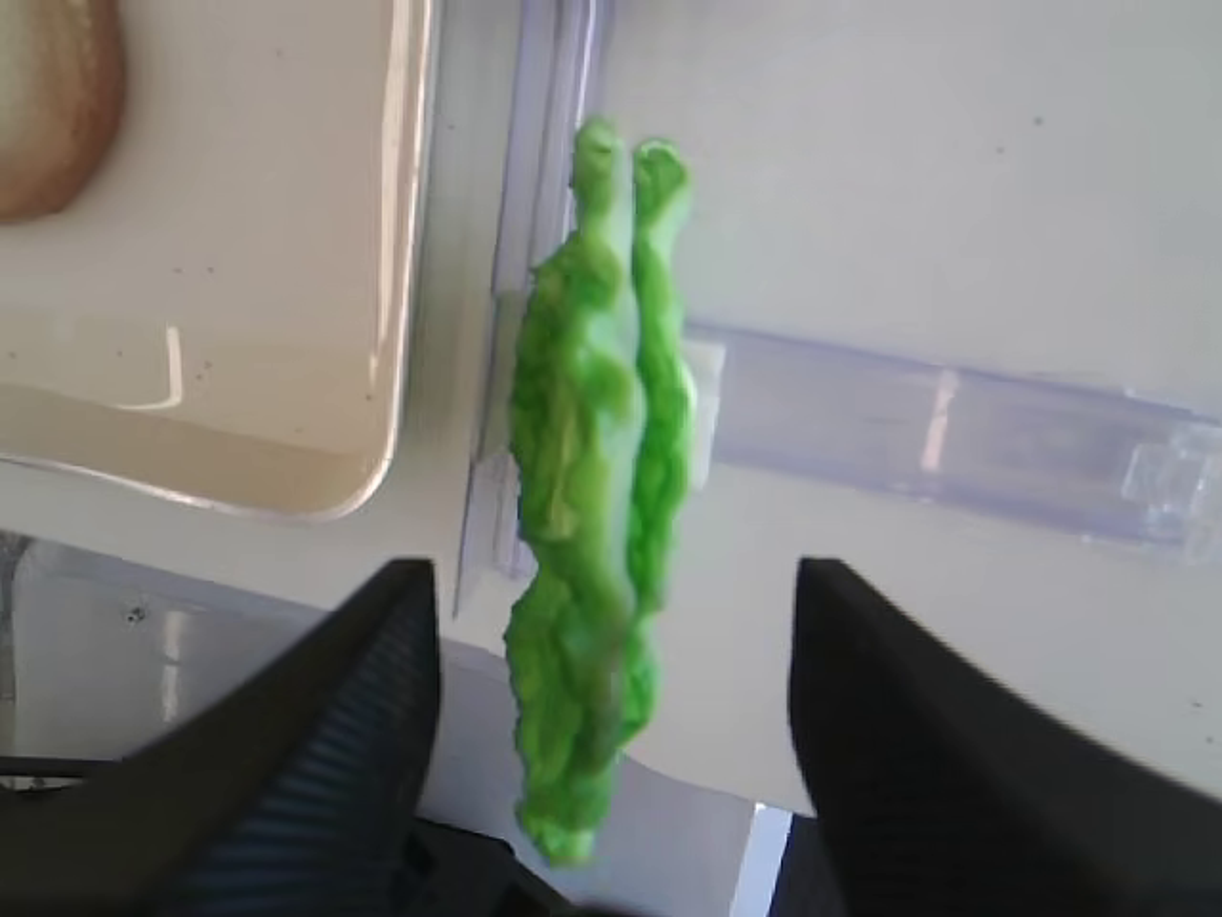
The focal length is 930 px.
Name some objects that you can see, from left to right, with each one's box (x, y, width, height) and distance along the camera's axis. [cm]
beige plastic tray: [0, 0, 433, 516]; 24.7 cm
clear plastic container: [466, 0, 756, 575]; 21.9 cm

